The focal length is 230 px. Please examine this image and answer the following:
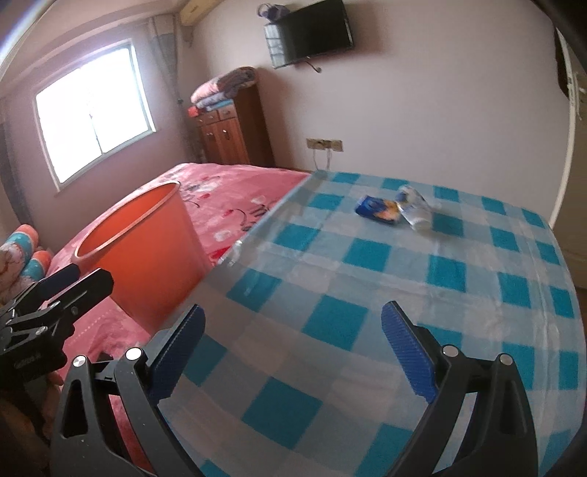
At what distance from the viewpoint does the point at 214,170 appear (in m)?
1.100

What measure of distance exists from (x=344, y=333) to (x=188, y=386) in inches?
6.90

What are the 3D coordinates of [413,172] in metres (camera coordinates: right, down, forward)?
(0.794, -0.477, 1.325)

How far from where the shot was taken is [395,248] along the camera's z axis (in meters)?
0.293

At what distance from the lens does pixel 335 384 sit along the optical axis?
0.568 feet

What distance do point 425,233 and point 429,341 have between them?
10.98 inches

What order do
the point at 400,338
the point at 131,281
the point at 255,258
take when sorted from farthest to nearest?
the point at 255,258 > the point at 131,281 > the point at 400,338

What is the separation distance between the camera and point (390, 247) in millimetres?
296

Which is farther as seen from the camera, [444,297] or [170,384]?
[444,297]

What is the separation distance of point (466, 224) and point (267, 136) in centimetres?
206.2

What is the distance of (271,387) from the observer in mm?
180

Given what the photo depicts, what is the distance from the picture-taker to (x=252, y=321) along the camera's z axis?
242mm

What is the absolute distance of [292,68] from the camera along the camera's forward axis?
1.382 metres

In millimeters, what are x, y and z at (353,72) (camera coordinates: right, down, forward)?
(378, -1123, 1143)

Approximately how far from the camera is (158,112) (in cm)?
197.6

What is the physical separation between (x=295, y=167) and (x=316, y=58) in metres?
1.047

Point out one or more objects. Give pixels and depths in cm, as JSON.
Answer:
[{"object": "bottle", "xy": [414, 210], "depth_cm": 30.9}, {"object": "bucket", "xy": [146, 250], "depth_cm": 23.1}, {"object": "wrapper", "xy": [378, 209], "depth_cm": 34.8}]

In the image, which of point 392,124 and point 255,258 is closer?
point 255,258
